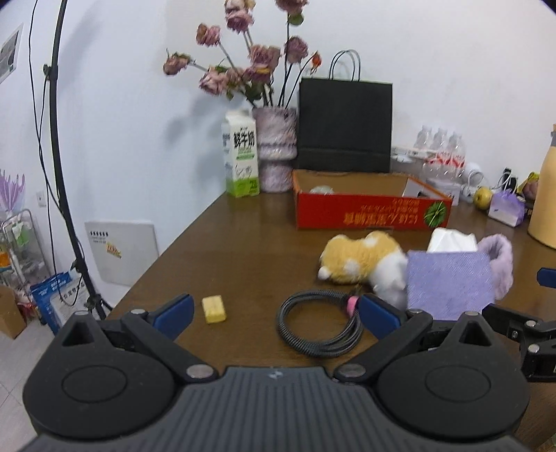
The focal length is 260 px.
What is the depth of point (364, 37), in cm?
60.6
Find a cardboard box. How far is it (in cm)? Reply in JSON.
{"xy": [364, 200], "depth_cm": 45.1}
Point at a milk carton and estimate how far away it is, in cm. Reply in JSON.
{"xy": [238, 126], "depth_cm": 62.1}
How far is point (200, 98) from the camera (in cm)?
74.7
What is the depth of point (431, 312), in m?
0.205
